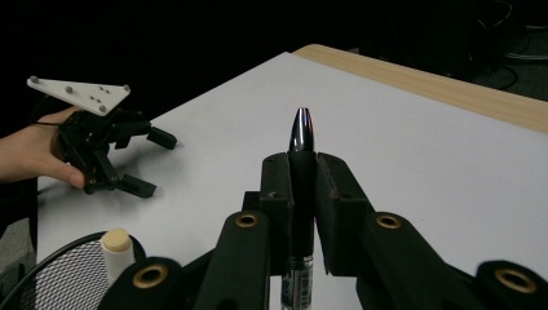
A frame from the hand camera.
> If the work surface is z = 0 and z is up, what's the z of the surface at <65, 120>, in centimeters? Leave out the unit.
10.4
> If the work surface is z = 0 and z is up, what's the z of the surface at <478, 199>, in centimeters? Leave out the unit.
0.0
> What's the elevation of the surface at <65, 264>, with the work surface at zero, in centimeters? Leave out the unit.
8.7
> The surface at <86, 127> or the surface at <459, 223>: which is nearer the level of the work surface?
surface at <459, 223>
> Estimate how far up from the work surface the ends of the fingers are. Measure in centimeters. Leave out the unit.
15.5
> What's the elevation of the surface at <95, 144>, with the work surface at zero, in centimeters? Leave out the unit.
7.4
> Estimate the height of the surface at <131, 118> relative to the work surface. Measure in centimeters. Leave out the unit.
6.1
